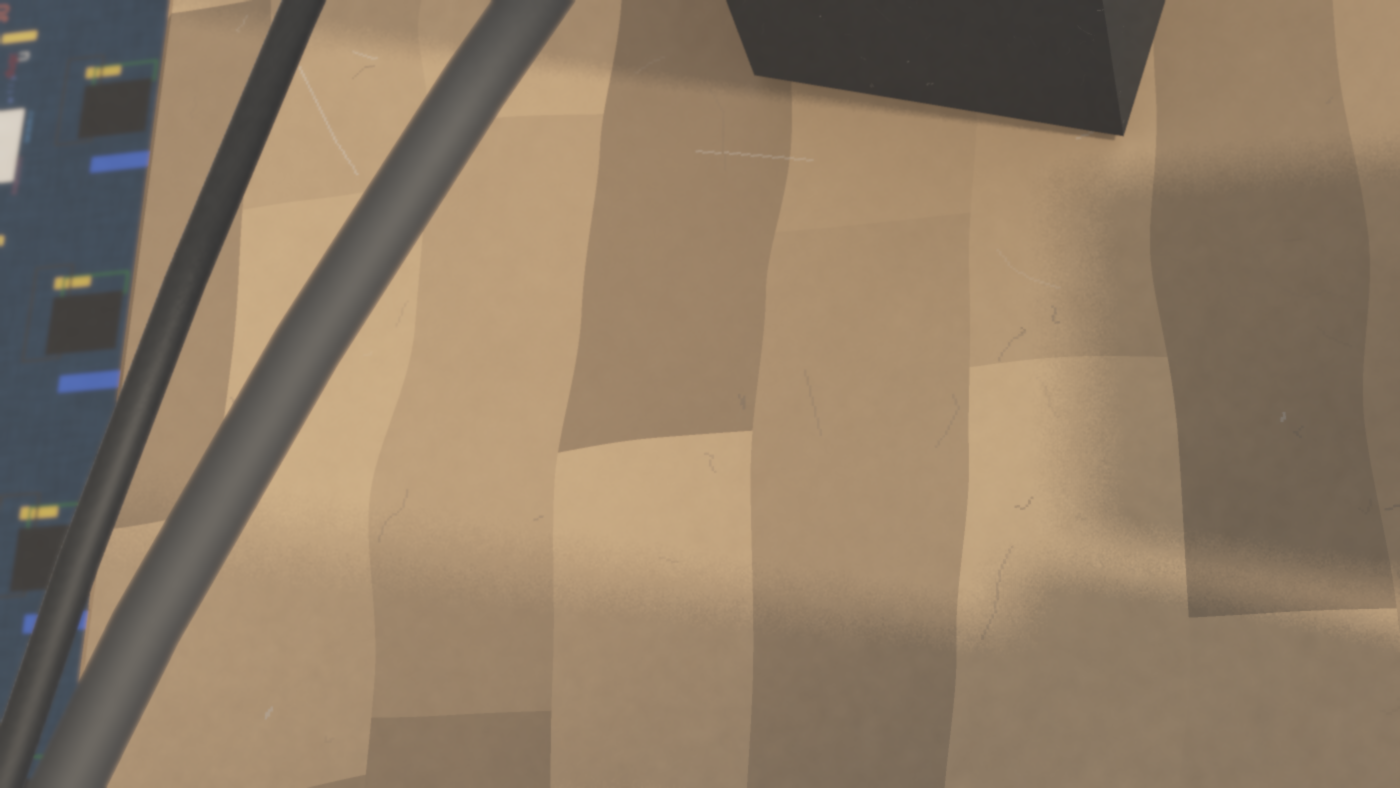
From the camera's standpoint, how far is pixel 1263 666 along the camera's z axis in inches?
17.89

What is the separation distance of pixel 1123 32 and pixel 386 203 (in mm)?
323

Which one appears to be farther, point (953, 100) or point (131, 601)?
point (953, 100)

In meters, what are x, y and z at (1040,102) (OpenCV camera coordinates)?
(0.067, -0.058, 0.506)

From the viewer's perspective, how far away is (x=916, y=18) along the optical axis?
49.2cm

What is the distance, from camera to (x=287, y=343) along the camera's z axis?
18.5 cm

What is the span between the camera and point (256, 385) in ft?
0.607

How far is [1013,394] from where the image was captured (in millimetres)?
489

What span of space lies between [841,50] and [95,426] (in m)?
1.094

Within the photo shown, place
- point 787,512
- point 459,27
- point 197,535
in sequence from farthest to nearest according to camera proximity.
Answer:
point 459,27 → point 787,512 → point 197,535

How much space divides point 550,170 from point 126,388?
0.294m

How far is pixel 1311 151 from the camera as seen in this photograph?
0.498 m

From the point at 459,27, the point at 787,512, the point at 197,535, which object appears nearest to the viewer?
the point at 197,535

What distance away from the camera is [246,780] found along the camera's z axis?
49.0cm

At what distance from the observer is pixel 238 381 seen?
0.531 metres

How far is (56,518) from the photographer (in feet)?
4.945

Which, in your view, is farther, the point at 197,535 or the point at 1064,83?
the point at 1064,83

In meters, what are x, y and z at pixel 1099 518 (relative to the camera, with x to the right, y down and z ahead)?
(0.074, 0.023, 0.474)

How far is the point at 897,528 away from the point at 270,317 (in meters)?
0.145

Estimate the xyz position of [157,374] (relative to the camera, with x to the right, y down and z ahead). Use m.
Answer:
(-0.053, -0.002, 0.248)

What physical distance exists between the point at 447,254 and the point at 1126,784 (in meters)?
0.182

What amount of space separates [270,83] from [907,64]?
0.889 ft

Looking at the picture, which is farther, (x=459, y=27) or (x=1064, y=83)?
(x=459, y=27)
